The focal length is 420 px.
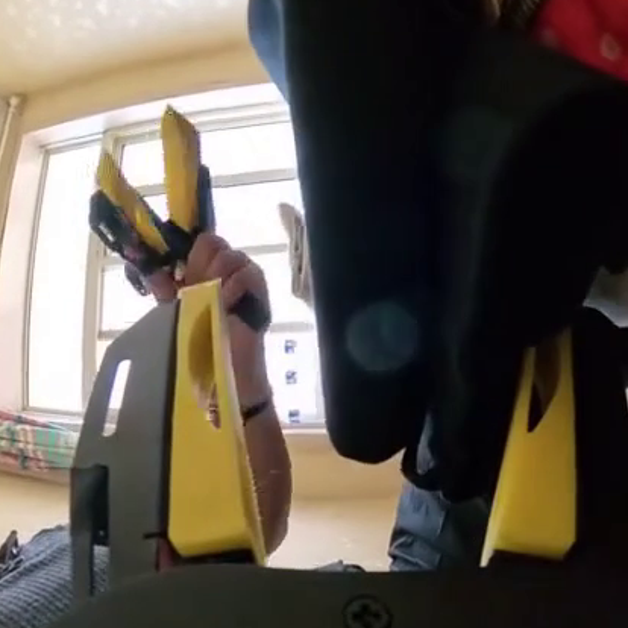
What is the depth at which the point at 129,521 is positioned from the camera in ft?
0.22

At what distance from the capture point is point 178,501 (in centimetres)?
6.9

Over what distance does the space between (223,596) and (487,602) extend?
34 millimetres

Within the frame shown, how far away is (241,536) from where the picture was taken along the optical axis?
0.06 meters

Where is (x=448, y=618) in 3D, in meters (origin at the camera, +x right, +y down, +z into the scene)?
(0.016, 0.039, 0.044)

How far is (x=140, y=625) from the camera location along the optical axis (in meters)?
0.05

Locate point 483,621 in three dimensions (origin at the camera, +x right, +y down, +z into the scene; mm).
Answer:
(20, 39, 43)

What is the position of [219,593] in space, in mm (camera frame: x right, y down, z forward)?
(-14, 37, 50)

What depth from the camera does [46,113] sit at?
2801 mm

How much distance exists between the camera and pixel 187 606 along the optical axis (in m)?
0.05

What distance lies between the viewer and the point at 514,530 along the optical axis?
2.34 inches

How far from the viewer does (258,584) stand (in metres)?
0.05

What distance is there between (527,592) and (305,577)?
0.097 feet

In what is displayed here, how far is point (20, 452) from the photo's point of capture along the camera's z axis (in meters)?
2.60
